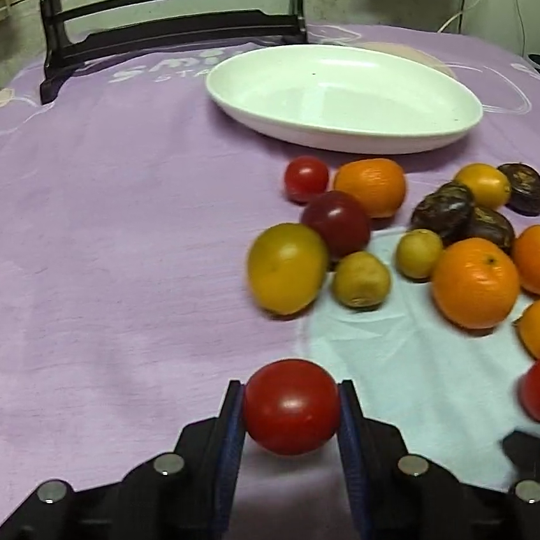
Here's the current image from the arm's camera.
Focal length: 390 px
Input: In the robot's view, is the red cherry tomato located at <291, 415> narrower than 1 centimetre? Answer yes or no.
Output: No
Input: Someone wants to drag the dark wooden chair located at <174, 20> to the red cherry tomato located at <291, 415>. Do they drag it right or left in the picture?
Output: Right
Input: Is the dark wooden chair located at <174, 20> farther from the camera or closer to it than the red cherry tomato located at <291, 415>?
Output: Farther
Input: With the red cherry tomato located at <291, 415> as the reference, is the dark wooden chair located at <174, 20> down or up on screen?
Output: Up
